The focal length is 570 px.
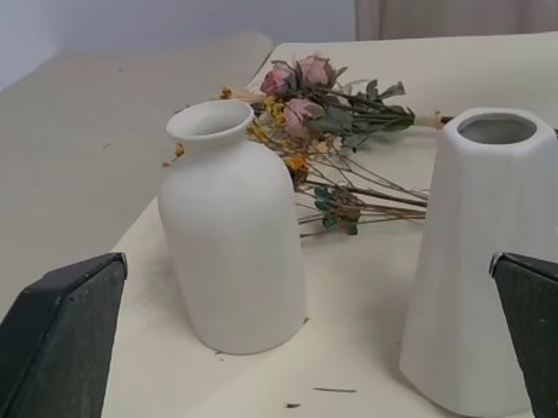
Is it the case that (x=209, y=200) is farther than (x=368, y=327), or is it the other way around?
(x=368, y=327)

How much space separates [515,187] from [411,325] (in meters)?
0.09

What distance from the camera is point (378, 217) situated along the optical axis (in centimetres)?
43.1

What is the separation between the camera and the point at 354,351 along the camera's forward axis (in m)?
0.32

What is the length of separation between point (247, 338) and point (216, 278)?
43 mm

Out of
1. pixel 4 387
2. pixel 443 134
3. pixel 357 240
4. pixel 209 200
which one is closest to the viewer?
pixel 4 387

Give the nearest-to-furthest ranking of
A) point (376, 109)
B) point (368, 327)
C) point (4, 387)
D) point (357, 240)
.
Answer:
point (4, 387) < point (368, 327) < point (357, 240) < point (376, 109)

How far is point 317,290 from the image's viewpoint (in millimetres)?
372

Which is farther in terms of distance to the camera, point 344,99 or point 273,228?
point 344,99

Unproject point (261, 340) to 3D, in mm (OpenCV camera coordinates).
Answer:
(-10, 76, 324)

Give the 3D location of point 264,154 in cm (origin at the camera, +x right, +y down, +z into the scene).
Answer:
(-0.8, -2.8, 30.1)

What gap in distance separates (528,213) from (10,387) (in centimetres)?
21.5

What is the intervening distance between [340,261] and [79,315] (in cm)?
32.4

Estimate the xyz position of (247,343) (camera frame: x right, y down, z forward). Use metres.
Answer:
(-0.018, 0.078, 0.323)

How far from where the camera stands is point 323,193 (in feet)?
1.37

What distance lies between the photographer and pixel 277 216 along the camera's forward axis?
0.980 ft

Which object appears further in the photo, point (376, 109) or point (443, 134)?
point (376, 109)

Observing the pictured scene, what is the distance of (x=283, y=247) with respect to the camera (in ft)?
1.01

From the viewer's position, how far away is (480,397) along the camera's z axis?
0.26 m

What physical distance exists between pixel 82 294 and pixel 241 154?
8.58 inches

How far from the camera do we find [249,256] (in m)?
0.30

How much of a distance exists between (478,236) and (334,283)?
5.88 inches

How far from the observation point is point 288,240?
311mm
